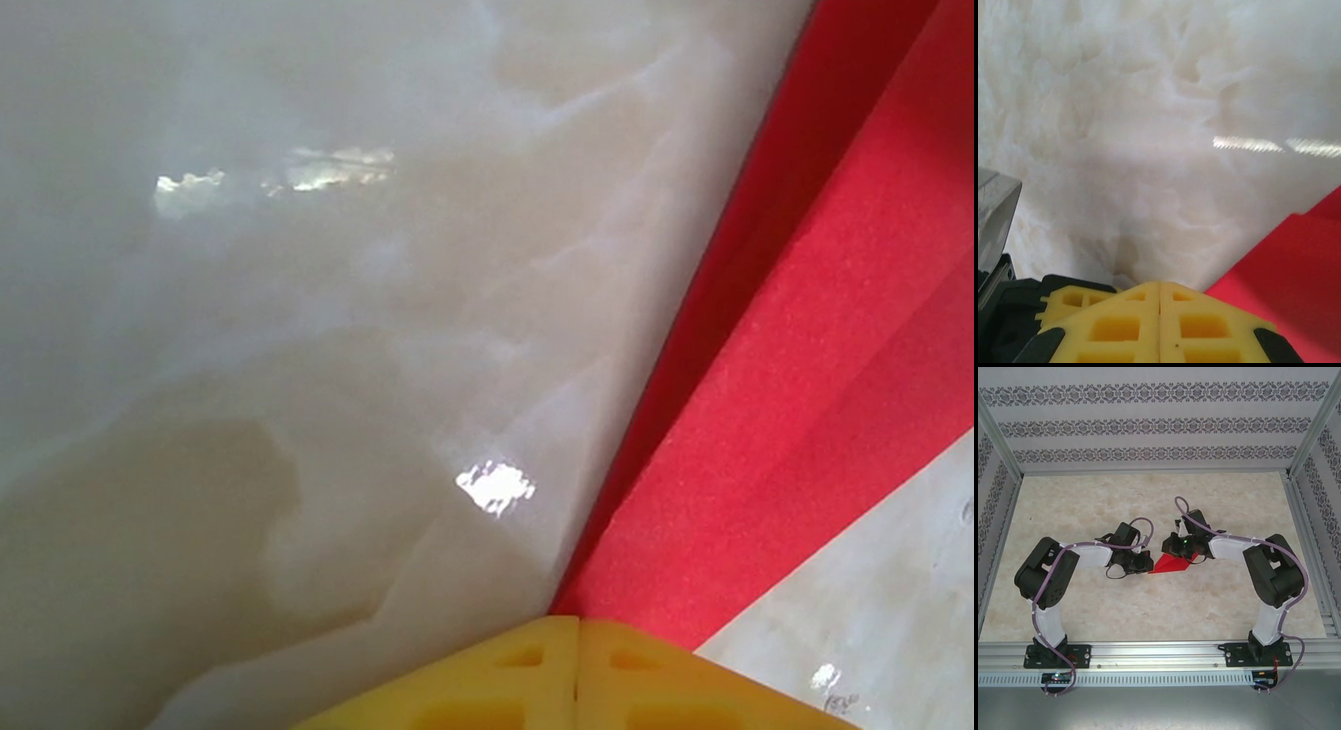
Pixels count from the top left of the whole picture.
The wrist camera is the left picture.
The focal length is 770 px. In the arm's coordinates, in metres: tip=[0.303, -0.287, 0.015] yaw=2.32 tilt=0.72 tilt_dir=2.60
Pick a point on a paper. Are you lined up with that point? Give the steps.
Paper: pixel (836, 356)
Going straight down, the gripper lands at: (565, 651)
Offset right in the image ≈ 0.048 m
Offset up in the image ≈ 0.031 m
Image right, in the arm's axes = (cos(yaw), sin(yaw)) = (cos(2.32), sin(2.32)) = (-0.681, 0.732)
Image up, in the arm's axes = (-sin(yaw), cos(yaw)) = (-0.732, -0.681)
Move = offset right · image right + offset up · image up = 0.048 · (-0.681, 0.732) + 0.031 · (-0.732, -0.681) = (-0.055, 0.014) m
Goal = tip + move = (0.303, -0.287) + (-0.055, 0.014) = (0.248, -0.273) m
Length of the move = √((-0.055)² + 0.014²) = 0.057 m
Lined up (within 0.02 m)? 0.057 ≥ 0.02, so no
